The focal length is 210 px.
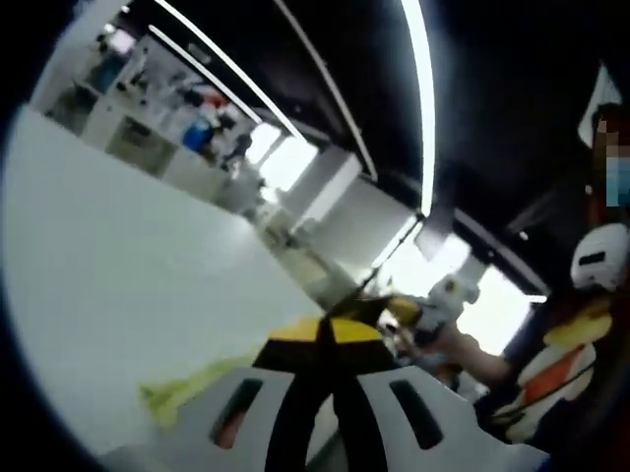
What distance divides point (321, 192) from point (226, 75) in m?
4.36

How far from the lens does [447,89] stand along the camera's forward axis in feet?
5.38

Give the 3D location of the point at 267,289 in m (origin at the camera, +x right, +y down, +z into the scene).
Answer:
(-0.223, 0.235, 0.795)

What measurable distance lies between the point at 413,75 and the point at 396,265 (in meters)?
3.56

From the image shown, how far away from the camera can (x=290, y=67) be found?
2982 millimetres

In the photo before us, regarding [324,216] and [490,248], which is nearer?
[490,248]

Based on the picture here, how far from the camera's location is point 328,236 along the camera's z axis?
514.9cm

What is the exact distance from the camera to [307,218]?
4498 millimetres

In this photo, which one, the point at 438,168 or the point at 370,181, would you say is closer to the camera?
the point at 438,168

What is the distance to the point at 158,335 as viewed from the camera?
0.27 meters

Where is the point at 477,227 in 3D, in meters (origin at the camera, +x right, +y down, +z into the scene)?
(3.054, -0.064, 3.317)

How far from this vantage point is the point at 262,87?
4.16m

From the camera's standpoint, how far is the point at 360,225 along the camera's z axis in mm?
5012

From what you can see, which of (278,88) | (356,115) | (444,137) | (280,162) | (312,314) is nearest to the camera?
(312,314)

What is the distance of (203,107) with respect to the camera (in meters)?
4.46

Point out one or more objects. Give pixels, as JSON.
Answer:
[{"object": "table", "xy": [118, 274]}, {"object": "yellow-green strip", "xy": [172, 394]}]

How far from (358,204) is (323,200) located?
3.193 ft

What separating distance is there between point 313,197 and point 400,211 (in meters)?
2.11
